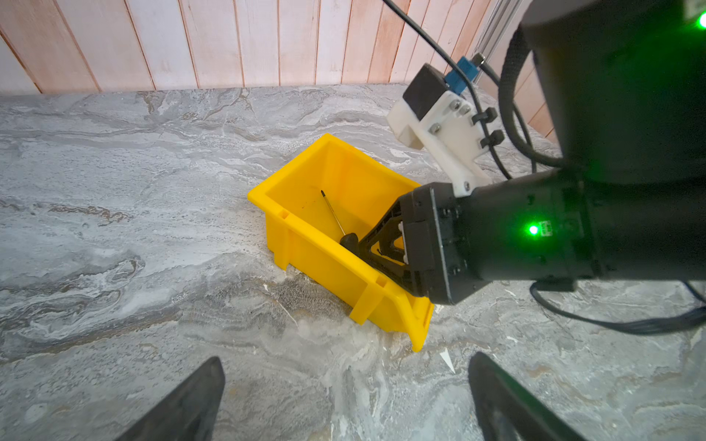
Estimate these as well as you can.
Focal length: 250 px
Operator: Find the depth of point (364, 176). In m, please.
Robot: 0.270 m
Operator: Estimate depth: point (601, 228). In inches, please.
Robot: 4.1 in
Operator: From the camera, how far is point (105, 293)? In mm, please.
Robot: 208 mm
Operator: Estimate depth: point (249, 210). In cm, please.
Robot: 28.5 cm
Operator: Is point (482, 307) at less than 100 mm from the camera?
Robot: no
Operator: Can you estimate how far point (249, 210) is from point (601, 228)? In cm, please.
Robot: 28.5 cm
